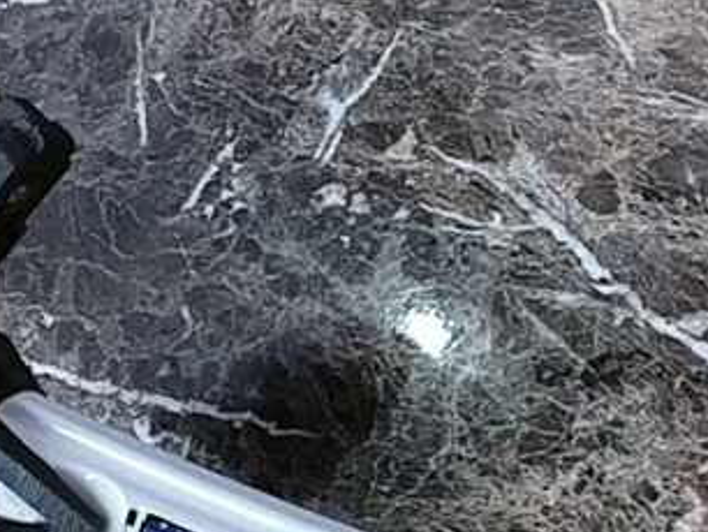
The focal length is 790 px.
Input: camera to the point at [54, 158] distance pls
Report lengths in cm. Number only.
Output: 23.1
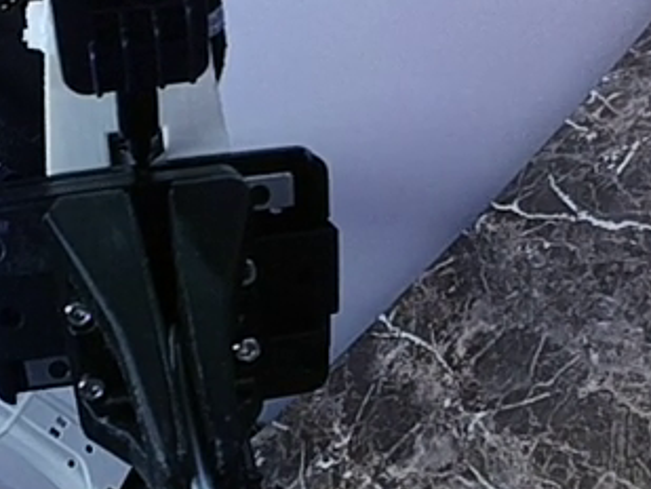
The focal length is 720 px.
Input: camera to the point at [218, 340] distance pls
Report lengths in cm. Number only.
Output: 13.4
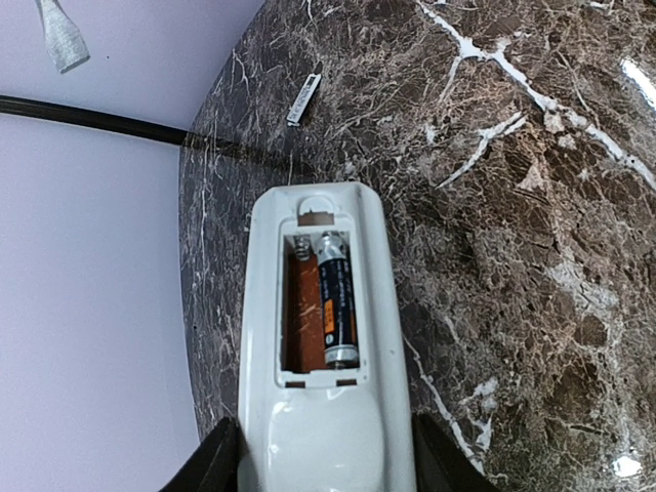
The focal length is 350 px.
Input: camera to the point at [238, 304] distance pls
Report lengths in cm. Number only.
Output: 41.6
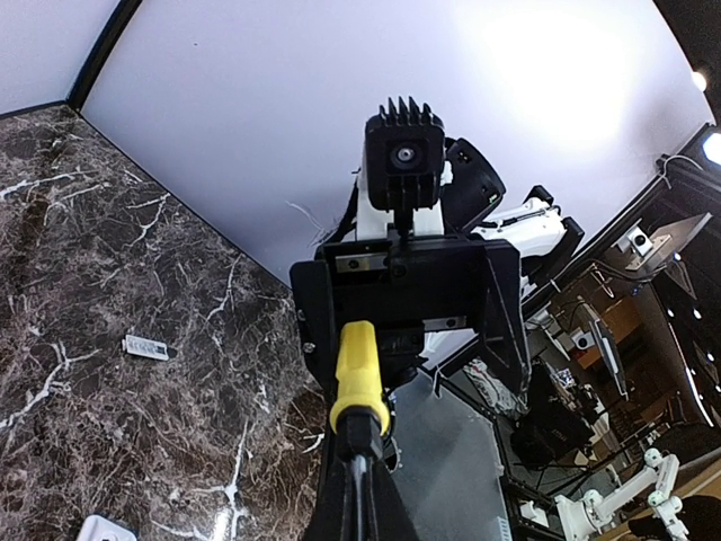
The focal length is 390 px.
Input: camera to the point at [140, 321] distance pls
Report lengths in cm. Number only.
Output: 42.1
